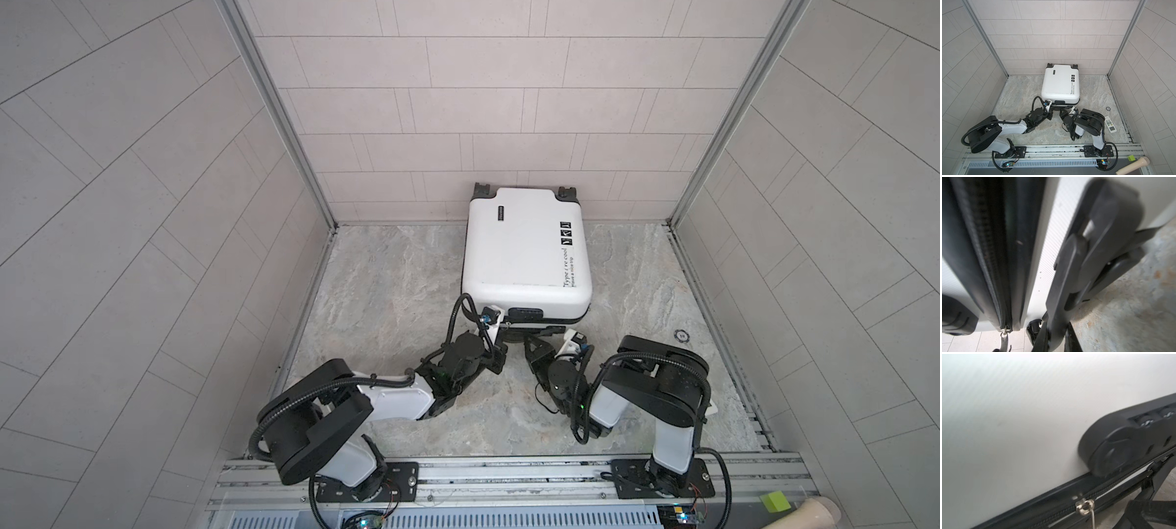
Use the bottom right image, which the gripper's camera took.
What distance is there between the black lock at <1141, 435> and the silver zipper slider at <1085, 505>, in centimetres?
approx 5.6 cm
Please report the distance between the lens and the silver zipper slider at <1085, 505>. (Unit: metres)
Estimated at 0.105 m.
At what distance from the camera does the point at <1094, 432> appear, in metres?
Approximately 0.073 m.
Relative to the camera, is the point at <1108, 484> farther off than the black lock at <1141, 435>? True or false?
true
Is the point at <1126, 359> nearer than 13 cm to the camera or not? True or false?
true
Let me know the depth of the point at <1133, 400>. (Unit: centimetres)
Around 7.7 cm.
